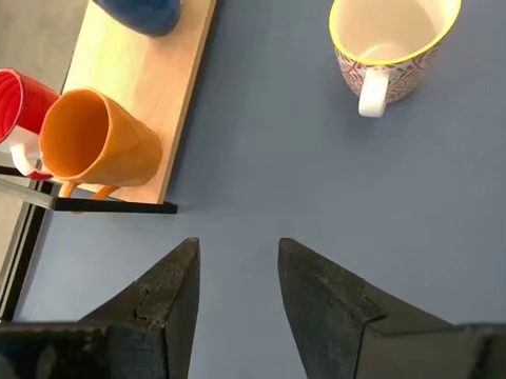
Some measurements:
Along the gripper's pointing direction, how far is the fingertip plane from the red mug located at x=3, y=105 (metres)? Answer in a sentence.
The red mug located at x=3, y=105 lies ahead of the gripper tips, along the gripper axis, by 0.288m.
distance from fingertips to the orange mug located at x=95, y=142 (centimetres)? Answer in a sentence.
The orange mug located at x=95, y=142 lies roughly 29.1cm from the fingertips.
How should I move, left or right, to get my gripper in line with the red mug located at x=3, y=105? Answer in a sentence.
Relative to the gripper, the red mug located at x=3, y=105 is on the left.
